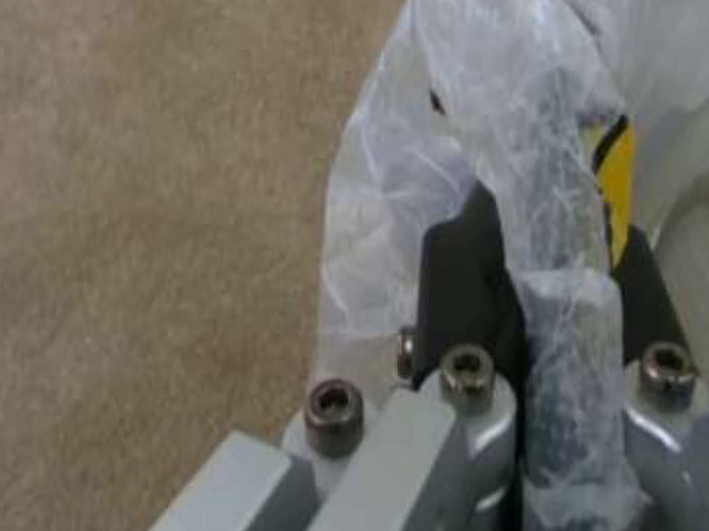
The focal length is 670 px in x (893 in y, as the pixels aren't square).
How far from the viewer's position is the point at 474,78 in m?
0.103

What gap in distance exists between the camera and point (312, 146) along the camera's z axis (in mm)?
472

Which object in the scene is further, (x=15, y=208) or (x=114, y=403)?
(x=15, y=208)

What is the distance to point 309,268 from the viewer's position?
1.398 ft

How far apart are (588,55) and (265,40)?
0.452 m

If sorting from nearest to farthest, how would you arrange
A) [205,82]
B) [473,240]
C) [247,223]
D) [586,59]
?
[586,59] → [473,240] → [247,223] → [205,82]

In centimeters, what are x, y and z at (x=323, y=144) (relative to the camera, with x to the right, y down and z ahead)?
(-2.0, -6.4, 47.4)

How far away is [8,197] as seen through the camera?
0.452m

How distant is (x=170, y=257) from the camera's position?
1.411 ft

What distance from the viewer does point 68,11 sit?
21.00 inches

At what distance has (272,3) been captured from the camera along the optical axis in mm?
541

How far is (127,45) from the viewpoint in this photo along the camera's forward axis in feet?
1.694

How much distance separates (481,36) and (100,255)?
372 mm

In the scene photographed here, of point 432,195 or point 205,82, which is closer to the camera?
point 432,195

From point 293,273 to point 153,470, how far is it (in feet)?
0.373

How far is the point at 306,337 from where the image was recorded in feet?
1.327

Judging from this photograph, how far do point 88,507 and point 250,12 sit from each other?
29.9 centimetres

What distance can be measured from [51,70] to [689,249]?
47.2cm

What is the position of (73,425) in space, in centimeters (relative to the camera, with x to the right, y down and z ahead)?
(-14.6, 6.3, 38.2)

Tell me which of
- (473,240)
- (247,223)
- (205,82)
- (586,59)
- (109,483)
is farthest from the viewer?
(205,82)

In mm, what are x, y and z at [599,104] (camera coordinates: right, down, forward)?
(38, -19, 97)

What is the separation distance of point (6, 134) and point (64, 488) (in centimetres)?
20.3
